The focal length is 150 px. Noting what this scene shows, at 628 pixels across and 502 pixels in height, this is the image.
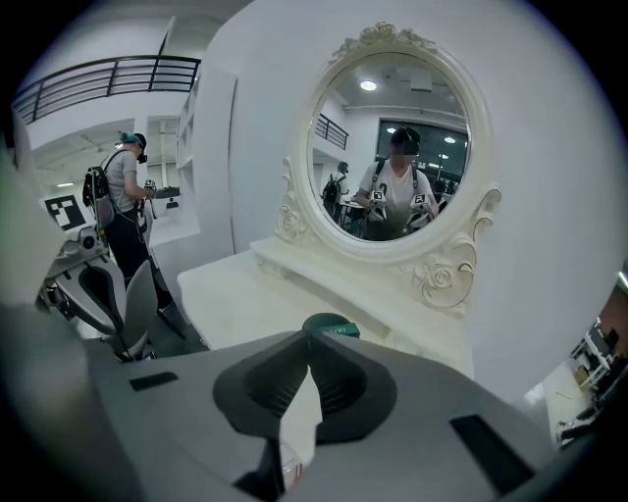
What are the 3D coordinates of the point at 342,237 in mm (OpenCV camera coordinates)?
(97, -65, 442)

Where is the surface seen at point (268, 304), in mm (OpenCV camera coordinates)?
(-127, 135, 421)

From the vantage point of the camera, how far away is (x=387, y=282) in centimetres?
38.7

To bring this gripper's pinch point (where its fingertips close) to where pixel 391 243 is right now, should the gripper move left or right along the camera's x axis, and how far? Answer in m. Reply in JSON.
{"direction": "right", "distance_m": 0.216}

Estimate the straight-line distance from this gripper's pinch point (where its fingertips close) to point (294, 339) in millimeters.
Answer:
15

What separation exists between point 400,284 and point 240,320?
1.445ft

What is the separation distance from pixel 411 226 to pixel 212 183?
3.743ft

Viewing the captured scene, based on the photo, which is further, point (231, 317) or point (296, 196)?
point (296, 196)

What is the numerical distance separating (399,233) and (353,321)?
26.9cm

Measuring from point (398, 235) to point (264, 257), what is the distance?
1.422ft

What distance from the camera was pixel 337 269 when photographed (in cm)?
46.1

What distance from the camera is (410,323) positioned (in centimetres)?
28.5

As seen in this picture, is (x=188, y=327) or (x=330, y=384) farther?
(x=188, y=327)

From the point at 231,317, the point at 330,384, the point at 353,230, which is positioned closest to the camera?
the point at 330,384

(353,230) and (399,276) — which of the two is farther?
(353,230)

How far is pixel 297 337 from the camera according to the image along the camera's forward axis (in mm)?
96

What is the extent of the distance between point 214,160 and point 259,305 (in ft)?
3.285

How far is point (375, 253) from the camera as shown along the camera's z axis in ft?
1.251

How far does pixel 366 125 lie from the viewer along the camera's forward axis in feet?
1.020

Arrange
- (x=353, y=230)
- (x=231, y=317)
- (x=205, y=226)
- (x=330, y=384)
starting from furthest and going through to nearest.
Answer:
1. (x=205, y=226)
2. (x=353, y=230)
3. (x=231, y=317)
4. (x=330, y=384)

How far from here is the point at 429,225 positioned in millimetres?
286

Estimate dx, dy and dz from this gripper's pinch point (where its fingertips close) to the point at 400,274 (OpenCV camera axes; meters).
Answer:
(0.245, -0.014, 0.250)

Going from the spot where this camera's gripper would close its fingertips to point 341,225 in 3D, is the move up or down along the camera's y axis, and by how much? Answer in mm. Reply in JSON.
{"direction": "up", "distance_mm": 158}

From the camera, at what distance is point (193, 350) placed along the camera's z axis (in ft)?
2.741

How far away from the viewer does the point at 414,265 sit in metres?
0.326

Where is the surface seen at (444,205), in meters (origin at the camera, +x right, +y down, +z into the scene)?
(0.301, -0.121, 0.255)
